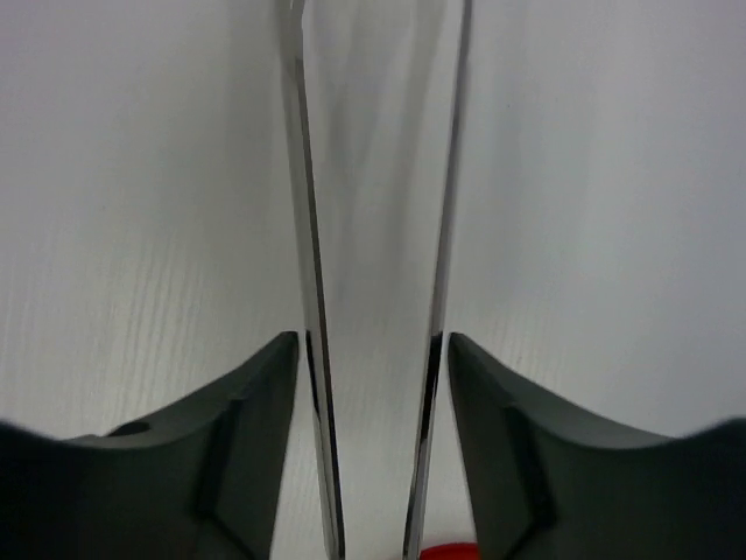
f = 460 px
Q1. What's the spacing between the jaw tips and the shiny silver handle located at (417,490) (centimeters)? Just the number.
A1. 11

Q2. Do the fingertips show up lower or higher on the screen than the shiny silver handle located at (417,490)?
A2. higher

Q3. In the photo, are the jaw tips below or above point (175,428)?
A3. above

